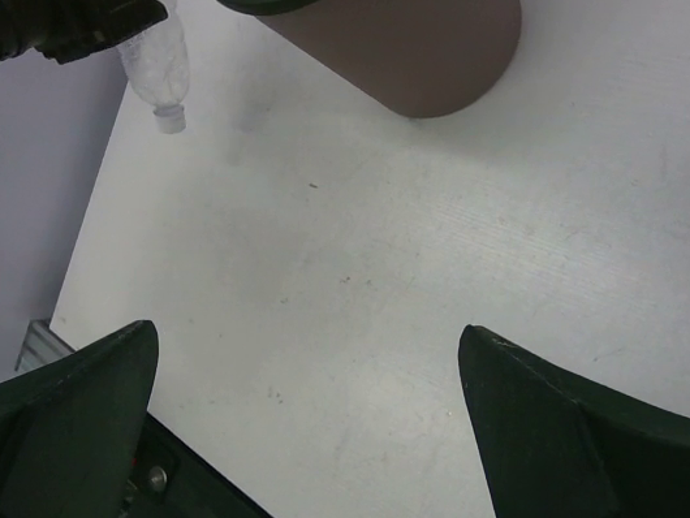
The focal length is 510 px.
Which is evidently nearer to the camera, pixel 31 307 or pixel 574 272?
pixel 574 272

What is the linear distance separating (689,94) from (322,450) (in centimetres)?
44.6

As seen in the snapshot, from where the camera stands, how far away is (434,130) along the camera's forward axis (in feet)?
1.652

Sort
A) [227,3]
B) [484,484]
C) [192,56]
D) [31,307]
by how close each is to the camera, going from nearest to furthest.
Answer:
[227,3] → [484,484] → [192,56] → [31,307]

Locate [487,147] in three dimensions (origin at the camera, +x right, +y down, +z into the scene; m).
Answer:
(0.129, -0.101, 0.476)

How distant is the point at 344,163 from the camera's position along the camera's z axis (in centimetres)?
55.0

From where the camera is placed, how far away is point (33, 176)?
28.57 inches

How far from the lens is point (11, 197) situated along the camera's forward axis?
71.0 centimetres

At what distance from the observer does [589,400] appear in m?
0.090

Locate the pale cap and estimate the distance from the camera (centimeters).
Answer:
[171,120], 56.9 centimeters

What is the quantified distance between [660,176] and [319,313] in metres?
0.325

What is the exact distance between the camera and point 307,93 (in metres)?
0.585

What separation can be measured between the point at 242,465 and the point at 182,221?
31.3 centimetres

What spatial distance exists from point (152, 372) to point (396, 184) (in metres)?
0.404

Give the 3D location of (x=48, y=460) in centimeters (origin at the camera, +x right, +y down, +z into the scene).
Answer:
(-5.1, 3.5, 8.5)

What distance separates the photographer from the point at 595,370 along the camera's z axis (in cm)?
41.0

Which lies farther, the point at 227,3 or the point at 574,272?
the point at 574,272

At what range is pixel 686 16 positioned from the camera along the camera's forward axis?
16.24 inches
